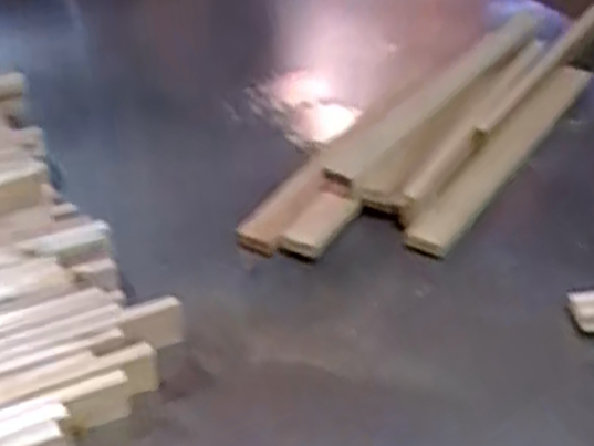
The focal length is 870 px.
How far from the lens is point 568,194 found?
923 mm

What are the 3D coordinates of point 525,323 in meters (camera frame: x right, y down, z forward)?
(0.197, 0.087, 0.755)

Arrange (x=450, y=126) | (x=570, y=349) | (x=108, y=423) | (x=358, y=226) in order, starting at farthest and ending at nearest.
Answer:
(x=450, y=126)
(x=358, y=226)
(x=570, y=349)
(x=108, y=423)

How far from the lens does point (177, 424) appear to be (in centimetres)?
69.1

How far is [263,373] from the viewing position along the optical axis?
2.335 feet

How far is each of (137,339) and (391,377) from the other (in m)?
0.209

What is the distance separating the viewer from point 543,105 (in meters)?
1.045

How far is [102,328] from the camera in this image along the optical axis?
705 mm

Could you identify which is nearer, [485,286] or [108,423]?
[108,423]

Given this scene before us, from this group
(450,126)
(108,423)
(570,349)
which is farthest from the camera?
(450,126)

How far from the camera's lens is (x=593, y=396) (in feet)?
2.317

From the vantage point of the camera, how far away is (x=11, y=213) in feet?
2.645

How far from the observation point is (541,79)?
107.5cm

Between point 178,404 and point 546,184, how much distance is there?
46.8cm

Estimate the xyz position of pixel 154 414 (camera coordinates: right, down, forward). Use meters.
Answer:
(-0.113, 0.151, 0.691)

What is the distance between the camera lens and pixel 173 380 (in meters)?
0.710

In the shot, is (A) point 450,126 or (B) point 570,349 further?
(A) point 450,126

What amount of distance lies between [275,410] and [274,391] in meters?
0.016

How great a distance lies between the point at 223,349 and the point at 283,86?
1.877 feet

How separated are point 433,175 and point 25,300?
420mm

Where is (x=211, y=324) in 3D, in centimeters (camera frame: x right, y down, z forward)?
(-7.2, 8.6, 73.6)

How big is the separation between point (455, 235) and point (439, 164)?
3.73 inches

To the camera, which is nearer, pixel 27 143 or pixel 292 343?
pixel 292 343
